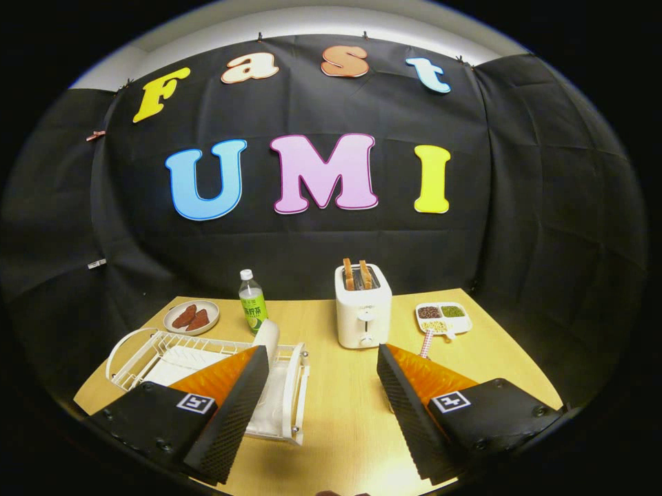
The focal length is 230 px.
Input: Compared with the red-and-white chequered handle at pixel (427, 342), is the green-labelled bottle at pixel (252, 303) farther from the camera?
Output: Yes.
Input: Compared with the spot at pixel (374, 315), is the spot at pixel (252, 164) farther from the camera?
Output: Yes.
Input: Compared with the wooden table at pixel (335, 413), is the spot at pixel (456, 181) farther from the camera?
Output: Yes.
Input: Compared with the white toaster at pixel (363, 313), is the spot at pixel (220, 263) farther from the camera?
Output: Yes.
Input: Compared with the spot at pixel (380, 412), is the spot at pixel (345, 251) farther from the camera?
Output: Yes.
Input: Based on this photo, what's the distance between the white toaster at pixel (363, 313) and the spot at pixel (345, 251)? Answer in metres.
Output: They're about 0.376 m apart.
